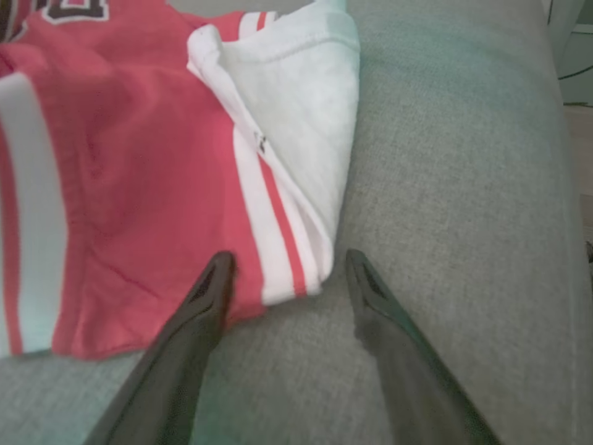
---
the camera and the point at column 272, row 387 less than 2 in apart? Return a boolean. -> False
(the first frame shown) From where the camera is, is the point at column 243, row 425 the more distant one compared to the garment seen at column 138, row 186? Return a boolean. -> False
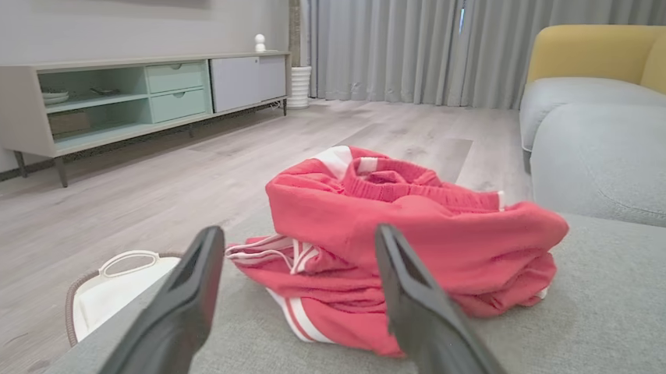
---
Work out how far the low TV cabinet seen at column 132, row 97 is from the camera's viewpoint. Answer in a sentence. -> From where the picture was taken, the low TV cabinet seen at column 132, row 97 is about 71.1 in away.
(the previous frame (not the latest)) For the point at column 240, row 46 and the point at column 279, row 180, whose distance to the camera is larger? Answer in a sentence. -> From the camera's viewpoint, the farther of the point at column 240, row 46 and the point at column 279, row 180 is the point at column 240, row 46.
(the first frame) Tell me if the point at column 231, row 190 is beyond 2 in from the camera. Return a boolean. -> True
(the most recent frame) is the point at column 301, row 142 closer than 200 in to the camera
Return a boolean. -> True
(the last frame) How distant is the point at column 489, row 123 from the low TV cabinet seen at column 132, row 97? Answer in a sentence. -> The straight-line distance between the low TV cabinet seen at column 132, row 97 and the point at column 489, row 123 is 93.2 in.
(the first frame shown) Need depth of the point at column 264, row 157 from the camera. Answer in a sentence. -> Relative to the camera, the point at column 264, row 157 sits at a depth of 3.9 in.
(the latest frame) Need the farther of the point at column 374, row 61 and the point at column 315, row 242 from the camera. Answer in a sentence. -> Between the point at column 374, row 61 and the point at column 315, row 242, the one lying at greater depth is the point at column 374, row 61.
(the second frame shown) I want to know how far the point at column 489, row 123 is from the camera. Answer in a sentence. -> The camera is separated from the point at column 489, row 123 by 113.9 in.
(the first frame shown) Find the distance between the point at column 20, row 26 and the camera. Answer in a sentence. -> The distance from the camera to the point at column 20, row 26 is 4.2 in.
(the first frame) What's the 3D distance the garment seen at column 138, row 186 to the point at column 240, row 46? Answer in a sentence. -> The vector from the garment seen at column 138, row 186 to the point at column 240, row 46 has a length of 3.0 in.
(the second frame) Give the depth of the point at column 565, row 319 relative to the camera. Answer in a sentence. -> From the lens, the point at column 565, row 319 is about 10.8 in away.
